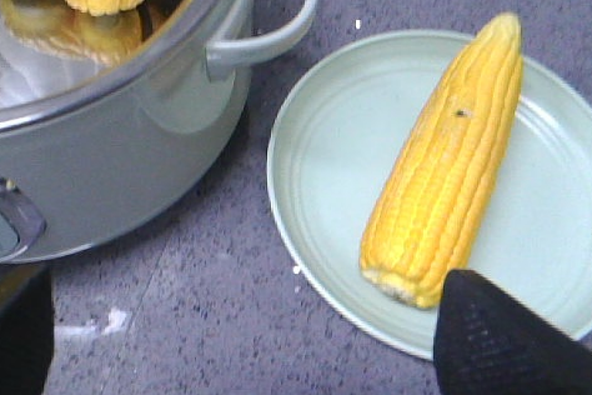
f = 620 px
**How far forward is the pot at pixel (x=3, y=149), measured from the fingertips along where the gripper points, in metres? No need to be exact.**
The gripper's remaining advance to be level with the pot at pixel (x=3, y=149) is 0.11 metres.

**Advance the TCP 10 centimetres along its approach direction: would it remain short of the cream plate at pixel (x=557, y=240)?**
Yes

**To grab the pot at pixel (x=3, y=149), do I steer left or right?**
In the photo, the pot at pixel (x=3, y=149) is found to the left of the gripper.

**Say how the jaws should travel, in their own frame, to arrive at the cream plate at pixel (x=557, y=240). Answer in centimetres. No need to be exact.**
Measured from the fingertips in the gripper's own frame, the cream plate at pixel (x=557, y=240) lies 17 centimetres right, 9 centimetres down and 20 centimetres forward.

